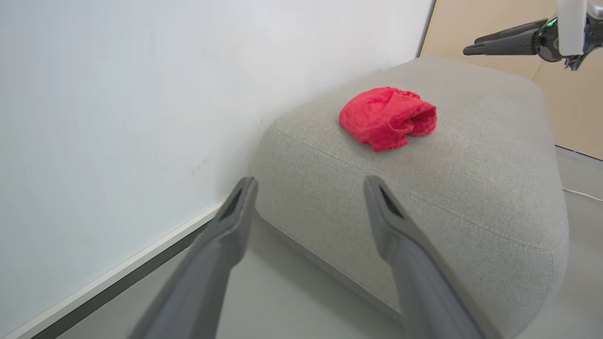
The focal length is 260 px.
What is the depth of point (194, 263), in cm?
6.9
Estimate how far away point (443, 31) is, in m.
1.35
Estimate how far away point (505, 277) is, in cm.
33.8
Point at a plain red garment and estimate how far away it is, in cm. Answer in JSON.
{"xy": [386, 114], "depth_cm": 41.7}
